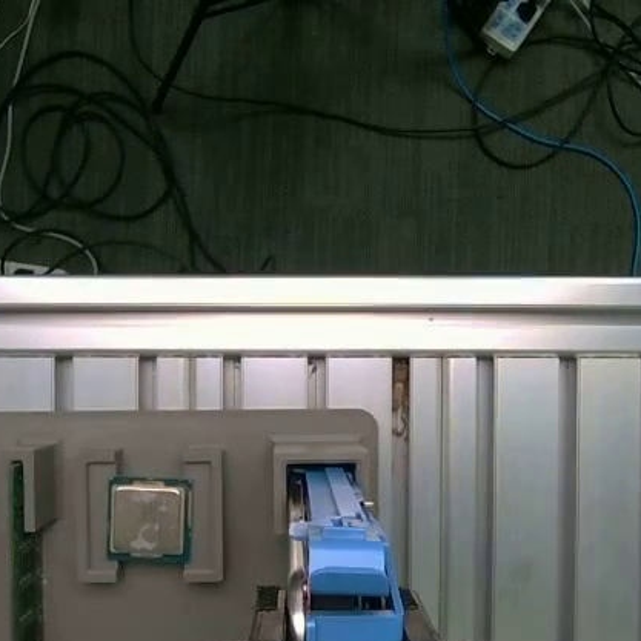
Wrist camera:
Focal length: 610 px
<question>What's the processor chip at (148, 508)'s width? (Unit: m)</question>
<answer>About 0.034 m.</answer>
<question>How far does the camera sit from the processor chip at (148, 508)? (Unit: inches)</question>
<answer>Approximately 10.5 in.</answer>
